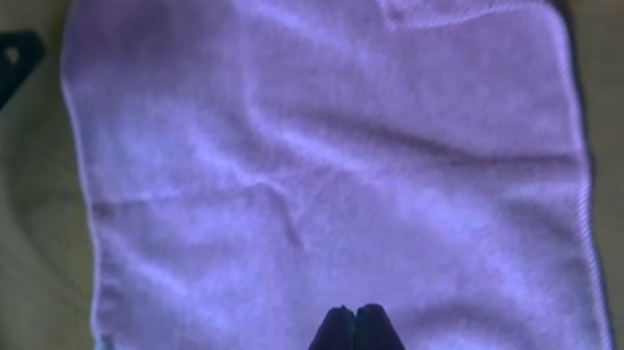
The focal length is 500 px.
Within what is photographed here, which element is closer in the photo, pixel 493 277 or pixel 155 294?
pixel 493 277

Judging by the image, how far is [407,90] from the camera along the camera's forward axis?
0.250m

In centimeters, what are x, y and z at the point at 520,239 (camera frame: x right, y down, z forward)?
(10.0, 3.1, 23.2)

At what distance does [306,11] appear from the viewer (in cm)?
27.0

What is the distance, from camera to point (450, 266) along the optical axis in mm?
247

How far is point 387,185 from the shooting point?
0.258 meters

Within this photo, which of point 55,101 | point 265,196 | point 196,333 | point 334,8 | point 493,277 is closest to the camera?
point 493,277

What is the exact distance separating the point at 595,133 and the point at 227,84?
0.198 m

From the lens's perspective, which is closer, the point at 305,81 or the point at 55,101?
the point at 305,81

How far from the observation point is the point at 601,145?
0.214 meters

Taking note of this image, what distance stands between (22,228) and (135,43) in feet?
0.548

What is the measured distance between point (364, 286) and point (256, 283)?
67 mm

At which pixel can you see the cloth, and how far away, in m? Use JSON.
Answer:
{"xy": [321, 150], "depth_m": 0.272}

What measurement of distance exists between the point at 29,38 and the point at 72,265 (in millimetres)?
155

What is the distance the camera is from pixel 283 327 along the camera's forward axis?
28.9 centimetres

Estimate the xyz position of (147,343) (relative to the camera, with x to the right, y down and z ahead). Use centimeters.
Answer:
(-10.5, 10.9, 33.1)

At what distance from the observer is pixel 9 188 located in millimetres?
380

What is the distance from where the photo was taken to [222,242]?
303 mm
